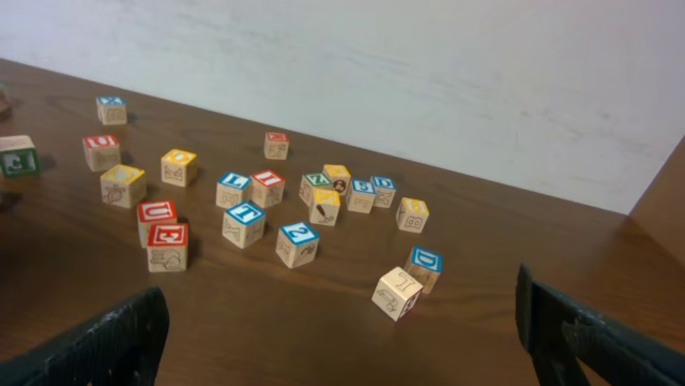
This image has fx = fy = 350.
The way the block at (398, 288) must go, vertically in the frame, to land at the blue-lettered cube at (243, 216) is up.
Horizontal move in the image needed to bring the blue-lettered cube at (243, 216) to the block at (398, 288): right.
